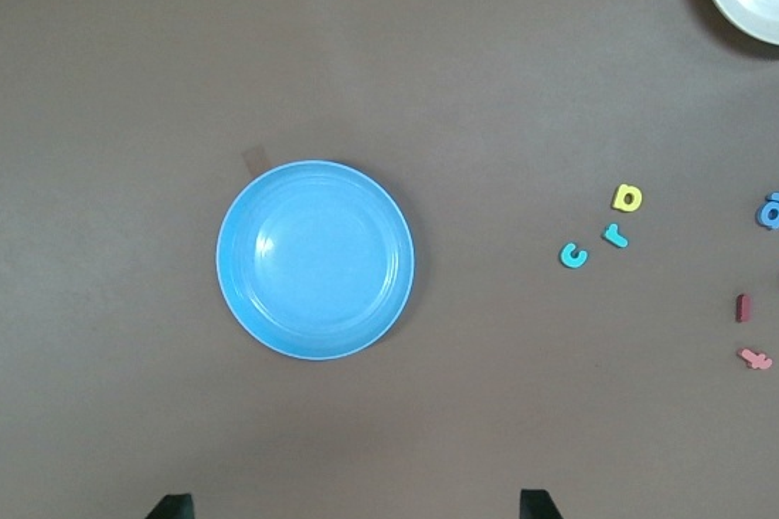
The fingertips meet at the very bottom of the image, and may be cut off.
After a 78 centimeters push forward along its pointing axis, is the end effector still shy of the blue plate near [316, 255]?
No

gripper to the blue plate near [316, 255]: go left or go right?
From what I can see, left.

